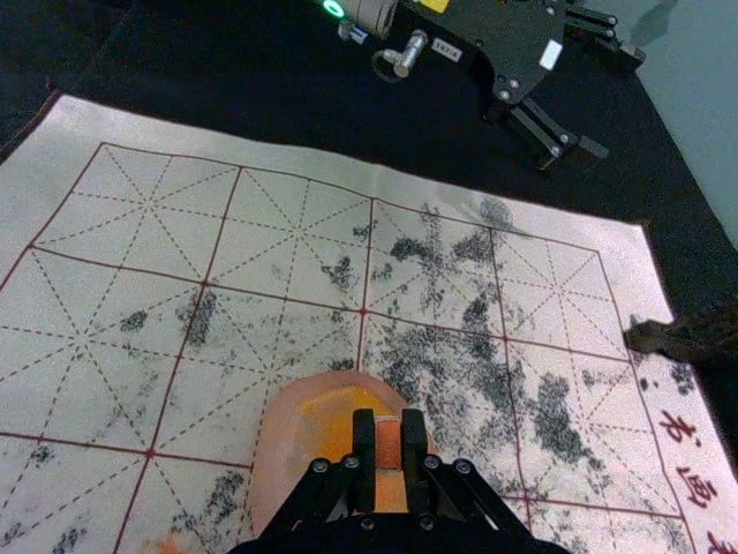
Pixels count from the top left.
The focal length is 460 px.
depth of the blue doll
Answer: I don't see the blue doll anywhere in the frame.
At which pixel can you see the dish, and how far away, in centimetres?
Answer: [279, 439], 22.5 centimeters
